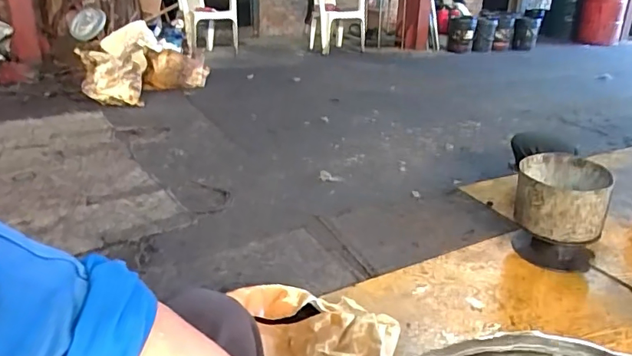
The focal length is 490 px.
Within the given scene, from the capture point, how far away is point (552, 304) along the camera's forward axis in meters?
1.33

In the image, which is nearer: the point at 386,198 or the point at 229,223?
the point at 229,223

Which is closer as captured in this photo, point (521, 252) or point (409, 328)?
point (409, 328)

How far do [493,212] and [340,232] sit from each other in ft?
2.06

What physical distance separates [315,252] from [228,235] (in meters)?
0.30

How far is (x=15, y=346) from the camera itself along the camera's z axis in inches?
11.07

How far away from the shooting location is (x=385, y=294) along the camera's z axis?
4.645 ft

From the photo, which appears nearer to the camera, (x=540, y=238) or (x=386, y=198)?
(x=540, y=238)

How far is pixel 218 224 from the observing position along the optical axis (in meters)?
1.73

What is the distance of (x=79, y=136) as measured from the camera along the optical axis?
7.240ft

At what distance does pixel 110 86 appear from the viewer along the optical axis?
2.52 m

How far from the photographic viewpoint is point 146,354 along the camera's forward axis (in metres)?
0.33

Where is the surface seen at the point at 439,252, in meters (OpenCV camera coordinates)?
(0.403, 0.245, 1.566)

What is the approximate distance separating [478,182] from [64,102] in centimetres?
210.6

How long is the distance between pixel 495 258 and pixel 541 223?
197mm

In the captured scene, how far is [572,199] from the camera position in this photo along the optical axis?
1368 mm

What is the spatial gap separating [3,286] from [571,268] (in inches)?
61.77

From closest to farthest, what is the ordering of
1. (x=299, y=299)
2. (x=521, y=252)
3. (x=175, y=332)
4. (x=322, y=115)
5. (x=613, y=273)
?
(x=175, y=332) < (x=299, y=299) < (x=613, y=273) < (x=521, y=252) < (x=322, y=115)

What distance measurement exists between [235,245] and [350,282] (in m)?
0.41

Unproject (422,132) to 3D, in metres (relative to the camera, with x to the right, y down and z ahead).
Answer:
(0.582, -0.245, 2.580)

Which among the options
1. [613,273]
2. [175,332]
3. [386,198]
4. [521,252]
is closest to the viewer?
[175,332]

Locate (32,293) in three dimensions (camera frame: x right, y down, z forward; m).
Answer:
(-0.156, 0.064, 0.287)

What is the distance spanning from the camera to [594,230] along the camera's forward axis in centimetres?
145.0
